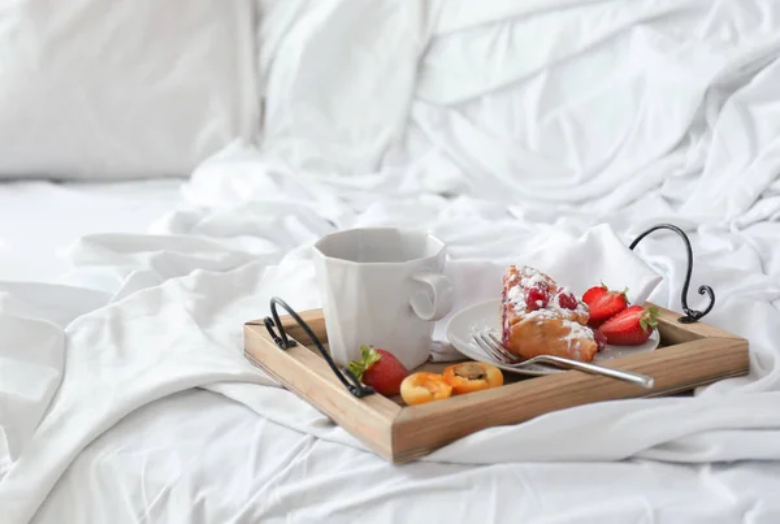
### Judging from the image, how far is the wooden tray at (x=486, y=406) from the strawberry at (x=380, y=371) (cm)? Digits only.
8.6

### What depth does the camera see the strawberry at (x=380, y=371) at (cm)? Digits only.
100.9

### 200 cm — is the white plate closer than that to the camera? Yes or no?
Yes

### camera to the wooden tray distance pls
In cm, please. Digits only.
96.1

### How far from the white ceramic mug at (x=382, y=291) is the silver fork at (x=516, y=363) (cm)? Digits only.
10.8

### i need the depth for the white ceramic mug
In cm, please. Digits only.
104.3

